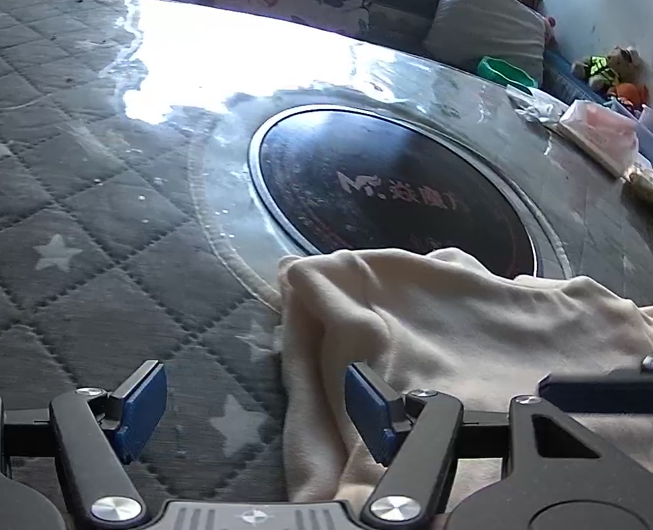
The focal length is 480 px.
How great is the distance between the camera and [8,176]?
0.226 metres

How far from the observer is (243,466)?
0.560 feet

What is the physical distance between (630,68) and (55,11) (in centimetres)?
212.2

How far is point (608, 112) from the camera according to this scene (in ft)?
1.930

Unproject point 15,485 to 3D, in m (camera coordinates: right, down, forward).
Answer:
(-0.045, 0.034, 0.055)

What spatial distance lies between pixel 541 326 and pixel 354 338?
12.8cm

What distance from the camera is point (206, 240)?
24.6cm

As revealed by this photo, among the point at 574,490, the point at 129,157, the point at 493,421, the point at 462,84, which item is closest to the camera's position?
the point at 574,490

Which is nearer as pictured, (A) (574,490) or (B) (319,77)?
(A) (574,490)

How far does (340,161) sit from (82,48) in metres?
0.255

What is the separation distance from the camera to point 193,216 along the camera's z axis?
0.256 m

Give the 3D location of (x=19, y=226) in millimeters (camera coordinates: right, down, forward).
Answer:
(-154, -19, 206)

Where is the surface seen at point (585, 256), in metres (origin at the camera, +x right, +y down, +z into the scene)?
(0.237, -0.007, 0.390)

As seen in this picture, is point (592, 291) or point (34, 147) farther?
point (592, 291)

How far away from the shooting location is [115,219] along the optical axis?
23.4cm

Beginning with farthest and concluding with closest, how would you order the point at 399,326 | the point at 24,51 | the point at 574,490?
1. the point at 24,51
2. the point at 399,326
3. the point at 574,490

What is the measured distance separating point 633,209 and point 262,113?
495 mm

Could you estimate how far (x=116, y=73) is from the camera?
342 millimetres

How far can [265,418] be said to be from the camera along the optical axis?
0.189 meters

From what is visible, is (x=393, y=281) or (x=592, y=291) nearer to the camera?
(x=393, y=281)

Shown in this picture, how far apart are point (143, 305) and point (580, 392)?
192 mm

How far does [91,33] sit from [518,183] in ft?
1.442

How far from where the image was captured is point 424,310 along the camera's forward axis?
23.4 centimetres
